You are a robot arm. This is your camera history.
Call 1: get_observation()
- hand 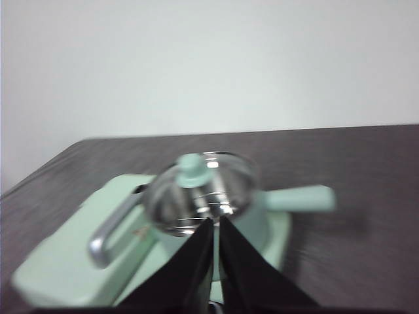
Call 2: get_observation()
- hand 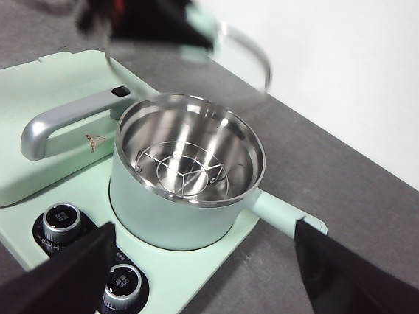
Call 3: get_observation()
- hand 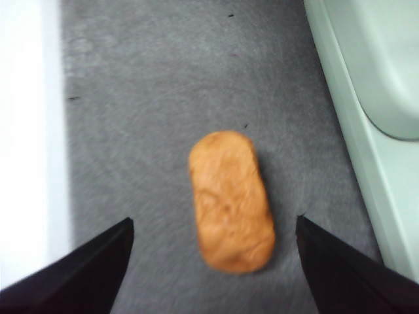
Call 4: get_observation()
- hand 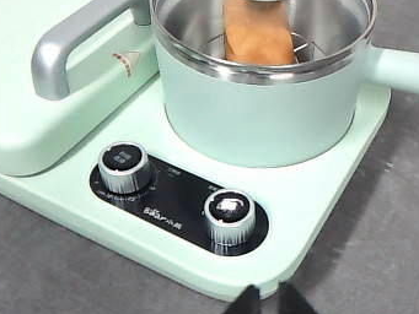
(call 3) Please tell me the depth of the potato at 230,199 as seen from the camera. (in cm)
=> Roughly 18.5 cm
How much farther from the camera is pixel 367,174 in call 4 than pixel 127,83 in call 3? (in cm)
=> 21.5 cm
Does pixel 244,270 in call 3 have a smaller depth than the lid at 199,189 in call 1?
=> Yes
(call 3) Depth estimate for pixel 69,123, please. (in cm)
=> Roughly 23.9 cm
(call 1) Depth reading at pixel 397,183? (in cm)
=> Roughly 50.1 cm
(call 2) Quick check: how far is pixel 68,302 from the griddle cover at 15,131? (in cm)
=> Roughly 31.5 cm
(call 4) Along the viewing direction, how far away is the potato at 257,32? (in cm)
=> Roughly 38.3 cm
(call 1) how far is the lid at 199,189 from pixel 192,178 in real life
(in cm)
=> Roughly 1.8 cm
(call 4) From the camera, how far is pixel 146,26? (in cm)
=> Roughly 46.9 cm
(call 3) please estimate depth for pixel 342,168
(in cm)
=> Roughly 23.9 cm
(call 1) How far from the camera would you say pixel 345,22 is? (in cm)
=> Roughly 59.3 cm
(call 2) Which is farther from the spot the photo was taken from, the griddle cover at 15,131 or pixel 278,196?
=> Pixel 278,196
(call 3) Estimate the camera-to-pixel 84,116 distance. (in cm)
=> Roughly 24.1 cm
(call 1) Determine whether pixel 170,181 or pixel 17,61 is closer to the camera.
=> Pixel 170,181
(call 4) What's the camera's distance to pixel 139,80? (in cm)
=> Roughly 45.9 cm
